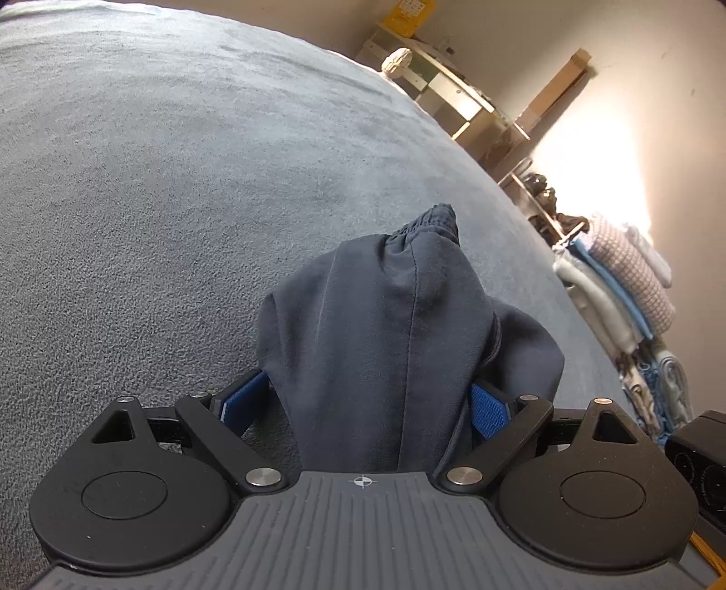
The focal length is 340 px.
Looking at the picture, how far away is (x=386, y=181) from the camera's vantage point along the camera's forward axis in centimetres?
36.1

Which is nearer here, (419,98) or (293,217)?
(293,217)

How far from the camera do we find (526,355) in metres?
0.148

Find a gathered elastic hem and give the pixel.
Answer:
[427,223]

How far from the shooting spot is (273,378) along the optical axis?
12.6 cm

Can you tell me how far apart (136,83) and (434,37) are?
1757 mm

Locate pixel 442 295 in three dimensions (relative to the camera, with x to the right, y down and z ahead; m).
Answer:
(0.035, 0.000, 0.148)

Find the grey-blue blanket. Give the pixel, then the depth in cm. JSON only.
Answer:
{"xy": [159, 182], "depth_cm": 16.4}

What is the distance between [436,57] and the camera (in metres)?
1.218

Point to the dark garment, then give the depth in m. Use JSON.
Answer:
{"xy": [390, 345], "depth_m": 0.127}

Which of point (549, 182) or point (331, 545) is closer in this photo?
point (331, 545)

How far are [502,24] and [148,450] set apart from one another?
2.042 m

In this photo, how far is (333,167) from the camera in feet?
1.002

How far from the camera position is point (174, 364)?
0.373ft

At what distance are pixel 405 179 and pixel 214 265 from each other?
30.6 cm

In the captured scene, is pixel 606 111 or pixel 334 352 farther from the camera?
pixel 606 111

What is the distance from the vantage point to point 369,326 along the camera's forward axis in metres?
0.129

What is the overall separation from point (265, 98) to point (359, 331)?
32.0 cm

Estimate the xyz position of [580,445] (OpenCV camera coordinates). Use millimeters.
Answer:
(52, 36, 62)

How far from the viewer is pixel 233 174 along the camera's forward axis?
0.684 feet
